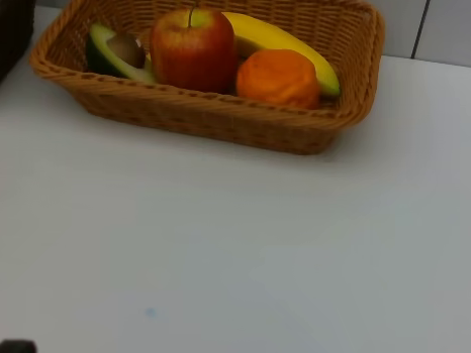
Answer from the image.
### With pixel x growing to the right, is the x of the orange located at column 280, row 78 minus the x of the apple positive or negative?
positive

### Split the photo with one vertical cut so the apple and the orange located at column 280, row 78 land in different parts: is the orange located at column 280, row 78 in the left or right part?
right

